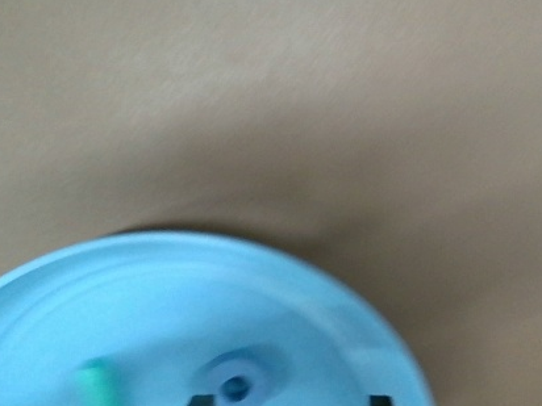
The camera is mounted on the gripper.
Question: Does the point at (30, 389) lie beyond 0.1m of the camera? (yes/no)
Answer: yes

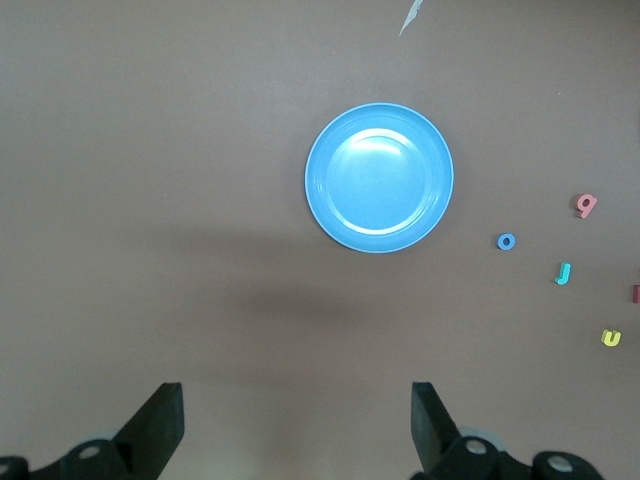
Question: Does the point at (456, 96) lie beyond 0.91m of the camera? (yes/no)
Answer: no

